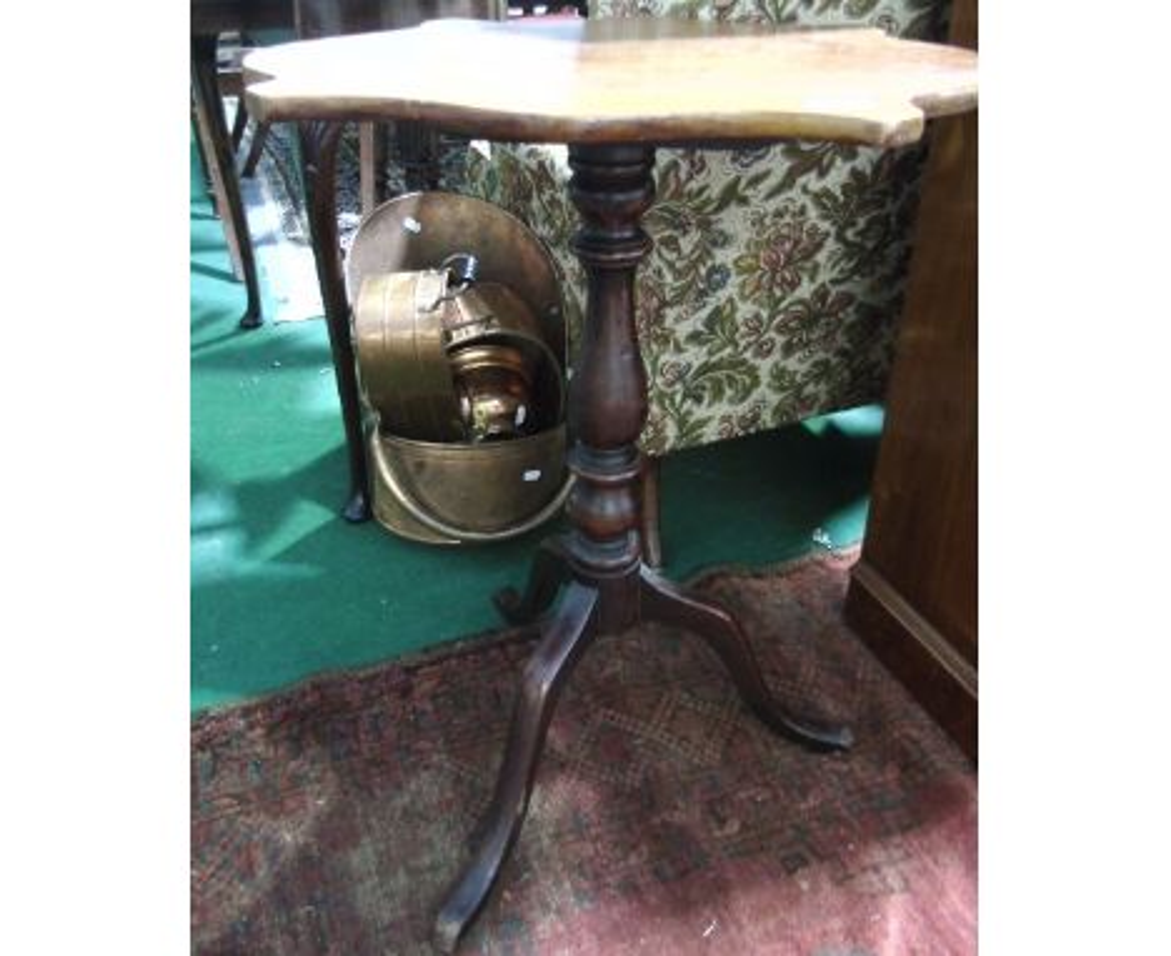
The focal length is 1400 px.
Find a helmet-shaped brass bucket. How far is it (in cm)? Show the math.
Location: (459, 369)
Edge pixels: (436, 193), (481, 539)
Size in the image = √((481 - 436)² + (539 - 193)²) = 349 px
Actual size ≈ 40.6 cm
Distance = focal length × actual size / size in the image = 1400 × 40.6 / 349 = 162.9 cm
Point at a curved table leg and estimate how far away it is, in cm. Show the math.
Location: (334, 299)
Edge pixels: (314, 123), (364, 519)
Size in the image = √((364 - 314)² + (519 - 123)²) = 399 px
Actual size ≈ 42.0 cm
Distance = focal length × actual size / size in the image = 1400 × 42.0 / 399 = 147.4 cm
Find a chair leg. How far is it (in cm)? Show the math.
Location: (223, 171)
Edge pixels: (196, 36), (256, 326)
Size in the image = √((256 - 196)² + (326 - 36)²) = 296 px
Actual size ≈ 42.6 cm
Distance = focal length × actual size / size in the image = 1400 × 42.6 / 296 = 201.5 cm
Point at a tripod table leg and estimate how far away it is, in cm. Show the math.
Location: (734, 659)
Edge pixels: (641, 571), (844, 749)
Size in the image = √((844 - 641)² + (749 - 571)²) = 270 px
Actual size ≈ 26.0 cm
Distance = focal length × actual size / size in the image = 1400 × 26.0 / 270 = 134.8 cm
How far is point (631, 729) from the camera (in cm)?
139.6
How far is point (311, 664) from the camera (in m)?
1.470
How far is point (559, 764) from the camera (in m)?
1.363
